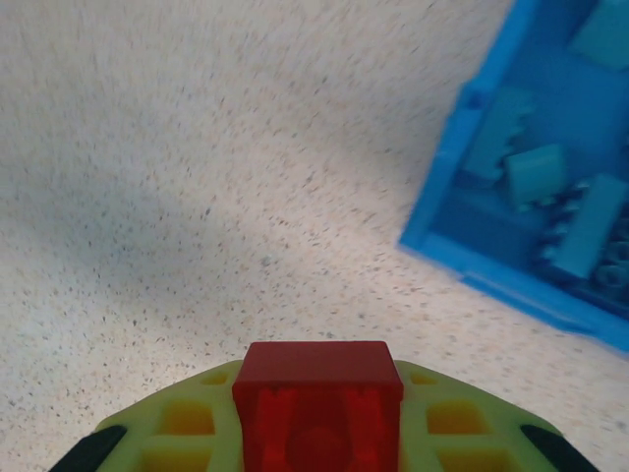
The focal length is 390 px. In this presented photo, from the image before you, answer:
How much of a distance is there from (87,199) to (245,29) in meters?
0.201

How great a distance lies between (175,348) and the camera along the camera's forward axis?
0.965ft

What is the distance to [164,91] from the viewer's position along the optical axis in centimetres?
33.5

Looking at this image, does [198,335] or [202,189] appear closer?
[198,335]

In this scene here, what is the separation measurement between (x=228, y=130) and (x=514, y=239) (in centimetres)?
23.4

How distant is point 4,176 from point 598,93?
49.4 centimetres

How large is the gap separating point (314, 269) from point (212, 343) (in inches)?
3.76

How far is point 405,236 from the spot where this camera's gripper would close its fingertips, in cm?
14.0

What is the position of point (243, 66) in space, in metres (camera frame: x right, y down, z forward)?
(-0.062, -0.148, 0.326)

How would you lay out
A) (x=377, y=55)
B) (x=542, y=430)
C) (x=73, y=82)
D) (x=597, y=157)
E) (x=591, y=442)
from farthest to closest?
(x=73, y=82) → (x=377, y=55) → (x=597, y=157) → (x=591, y=442) → (x=542, y=430)

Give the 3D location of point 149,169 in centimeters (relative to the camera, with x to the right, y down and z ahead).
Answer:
(-14.1, -6.0, 32.5)

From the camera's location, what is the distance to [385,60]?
304 mm

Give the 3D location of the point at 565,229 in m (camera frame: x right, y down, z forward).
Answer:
(0.151, -0.006, 0.231)

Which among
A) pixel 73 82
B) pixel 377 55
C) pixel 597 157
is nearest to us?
pixel 597 157

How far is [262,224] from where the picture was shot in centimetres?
29.9

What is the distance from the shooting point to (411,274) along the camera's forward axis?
274 mm

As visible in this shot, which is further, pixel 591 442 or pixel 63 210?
pixel 63 210

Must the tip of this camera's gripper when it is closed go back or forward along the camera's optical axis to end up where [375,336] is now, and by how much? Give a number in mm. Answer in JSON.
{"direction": "forward", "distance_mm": 178}

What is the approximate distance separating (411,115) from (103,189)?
10.36 inches

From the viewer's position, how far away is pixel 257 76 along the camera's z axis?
1.056ft

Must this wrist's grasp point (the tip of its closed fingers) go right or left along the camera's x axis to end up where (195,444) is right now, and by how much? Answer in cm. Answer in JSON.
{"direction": "left", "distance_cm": 2.0}

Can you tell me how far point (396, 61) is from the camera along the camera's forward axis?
0.992ft

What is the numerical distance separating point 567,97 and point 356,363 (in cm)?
29.0

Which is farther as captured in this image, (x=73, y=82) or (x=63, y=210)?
(x=73, y=82)

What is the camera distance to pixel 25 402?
308 mm

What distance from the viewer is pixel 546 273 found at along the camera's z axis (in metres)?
0.242

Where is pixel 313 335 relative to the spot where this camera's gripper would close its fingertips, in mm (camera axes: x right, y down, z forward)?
(-4, 35, 185)
